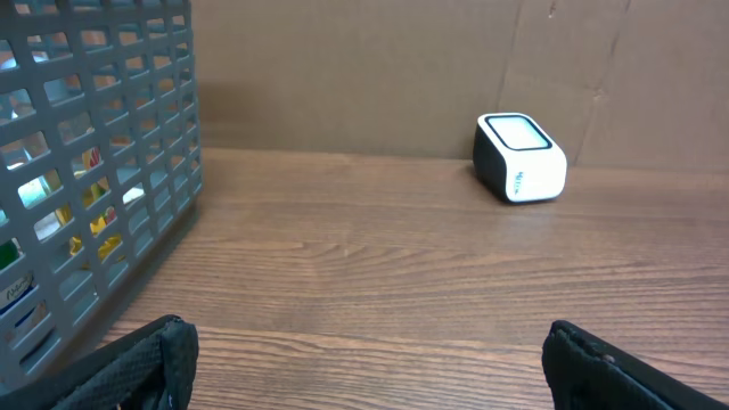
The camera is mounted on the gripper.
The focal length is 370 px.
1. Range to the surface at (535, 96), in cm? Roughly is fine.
57 centimeters
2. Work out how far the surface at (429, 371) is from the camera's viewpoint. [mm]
275 millimeters
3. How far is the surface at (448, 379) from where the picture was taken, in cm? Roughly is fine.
27 centimeters
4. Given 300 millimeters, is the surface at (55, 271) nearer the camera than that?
yes
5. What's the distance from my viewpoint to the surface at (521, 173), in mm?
468 millimeters
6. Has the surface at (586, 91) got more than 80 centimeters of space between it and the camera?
no
